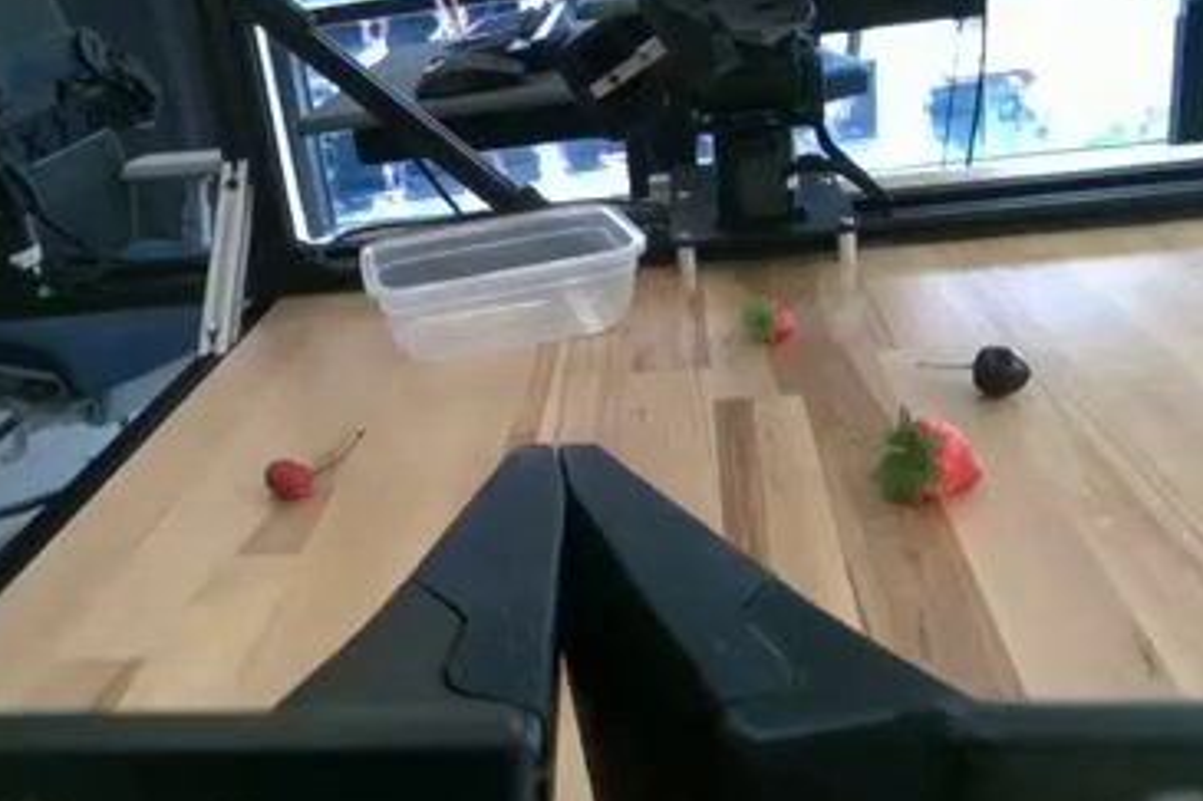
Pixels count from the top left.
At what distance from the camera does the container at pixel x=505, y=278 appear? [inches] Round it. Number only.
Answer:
25
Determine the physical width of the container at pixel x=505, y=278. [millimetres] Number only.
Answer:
155
